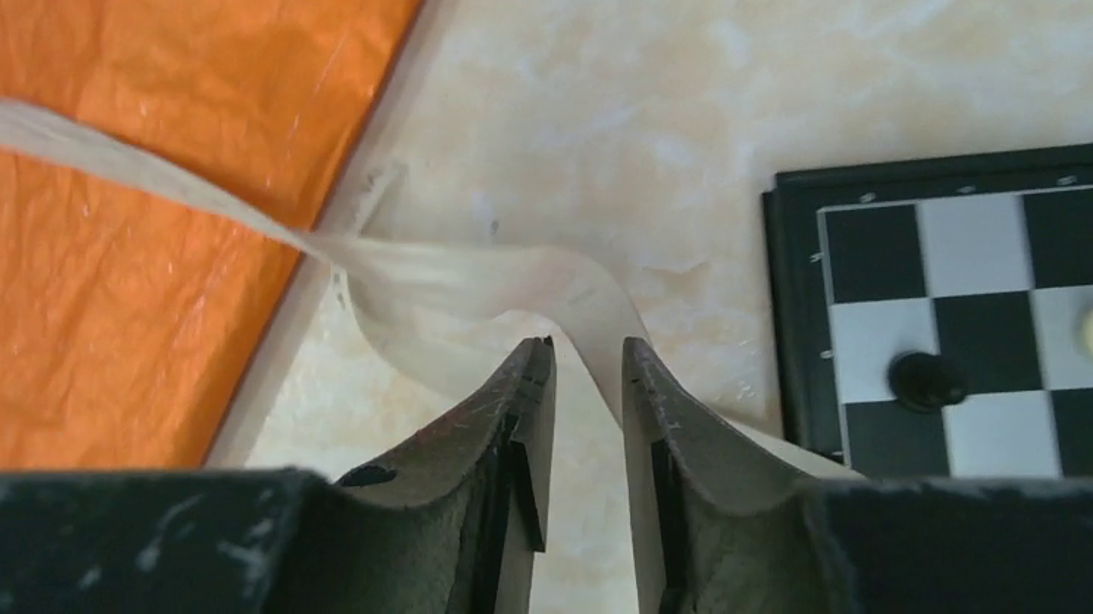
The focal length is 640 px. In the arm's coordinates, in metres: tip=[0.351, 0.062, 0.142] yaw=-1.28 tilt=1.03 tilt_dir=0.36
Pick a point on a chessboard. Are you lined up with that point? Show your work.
Chessboard: pixel (1007, 276)
Where the gripper would land if it went straight down: (621, 360)
Gap right in the image ≈ 0.142 m
Gap up in the image ≈ 0.028 m
Image right, in the arm's axes = (cos(yaw), sin(yaw)) = (cos(-1.28), sin(-1.28)) = (0.287, -0.958)
Image up, in the arm's axes = (-sin(yaw), cos(yaw)) = (0.958, 0.287)
Move = gap right × image right + gap up × image up = 0.142 × (0.287, -0.958) + 0.028 × (0.958, 0.287) = (0.068, -0.128) m
New position = tip + move = (0.351, 0.062) + (0.068, -0.128) = (0.419, -0.066) m
Length of the move = √(0.068² + (-0.128)²) = 0.145 m
Lined up (within 0.02 m)? 0.145 ≥ 0.02, so no
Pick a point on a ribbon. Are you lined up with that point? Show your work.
Ribbon: pixel (463, 269)
Where the gripper would land if it went straight down: (621, 360)
Gap right in the image ≈ -0.071 m
Gap up in the image ≈ 0.040 m
Image right, in the arm's axes = (cos(yaw), sin(yaw)) = (cos(-1.28), sin(-1.28)) = (0.287, -0.958)
Image up, in the arm's axes = (-sin(yaw), cos(yaw)) = (0.958, 0.287)
Move = gap right × image right + gap up × image up = -0.071 × (0.287, -0.958) + 0.040 × (0.958, 0.287) = (0.018, 0.079) m
New position = tip + move = (0.351, 0.062) + (0.018, 0.079) = (0.369, 0.141) m
Length of the move = √(0.018² + 0.079²) = 0.081 m
Lined up (within 0.02 m)? 0.081 ≥ 0.02, so no
